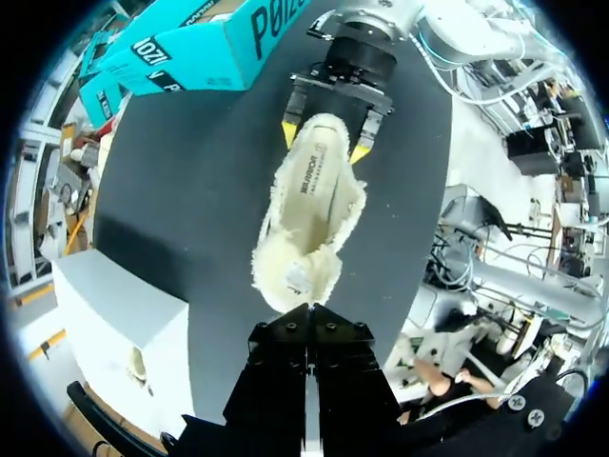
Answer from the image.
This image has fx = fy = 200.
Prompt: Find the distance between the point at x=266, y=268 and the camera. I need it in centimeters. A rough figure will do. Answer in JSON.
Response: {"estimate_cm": 19}

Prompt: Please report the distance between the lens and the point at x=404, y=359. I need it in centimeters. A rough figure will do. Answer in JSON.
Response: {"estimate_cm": 117}

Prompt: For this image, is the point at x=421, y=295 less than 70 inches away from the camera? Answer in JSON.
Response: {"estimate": true}

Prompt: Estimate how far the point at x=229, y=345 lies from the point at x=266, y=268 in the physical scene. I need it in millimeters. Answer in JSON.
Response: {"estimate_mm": 214}

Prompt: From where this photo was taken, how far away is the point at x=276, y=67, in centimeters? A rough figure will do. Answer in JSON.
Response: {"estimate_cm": 25}

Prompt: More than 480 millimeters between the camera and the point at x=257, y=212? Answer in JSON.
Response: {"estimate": false}

